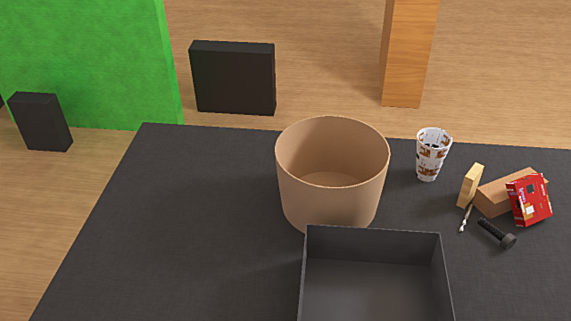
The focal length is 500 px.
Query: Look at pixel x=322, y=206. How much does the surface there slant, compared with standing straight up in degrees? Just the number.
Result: 4
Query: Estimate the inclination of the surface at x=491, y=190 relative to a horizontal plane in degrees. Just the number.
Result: 0
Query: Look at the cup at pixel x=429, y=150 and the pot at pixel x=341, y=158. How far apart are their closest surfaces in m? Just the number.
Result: 0.09
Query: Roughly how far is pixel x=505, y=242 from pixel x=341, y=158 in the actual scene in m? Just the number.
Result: 0.35
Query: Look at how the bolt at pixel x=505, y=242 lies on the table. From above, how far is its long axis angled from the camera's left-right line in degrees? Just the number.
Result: 57
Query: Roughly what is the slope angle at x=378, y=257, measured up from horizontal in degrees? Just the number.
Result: 90
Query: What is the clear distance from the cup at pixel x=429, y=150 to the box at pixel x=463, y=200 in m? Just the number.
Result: 0.06
